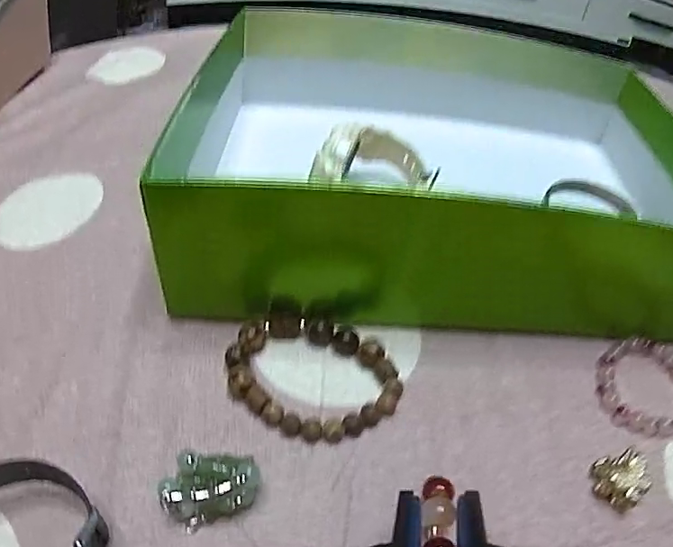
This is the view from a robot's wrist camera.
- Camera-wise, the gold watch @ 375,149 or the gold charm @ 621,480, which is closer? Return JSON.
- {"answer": "gold charm"}
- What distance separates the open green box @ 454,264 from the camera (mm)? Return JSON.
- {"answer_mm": 214}
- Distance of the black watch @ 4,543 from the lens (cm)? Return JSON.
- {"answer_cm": 16.0}
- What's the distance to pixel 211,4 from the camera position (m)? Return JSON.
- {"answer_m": 1.672}
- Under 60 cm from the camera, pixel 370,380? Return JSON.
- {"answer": true}
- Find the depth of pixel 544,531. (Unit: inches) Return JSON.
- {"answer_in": 6.9}
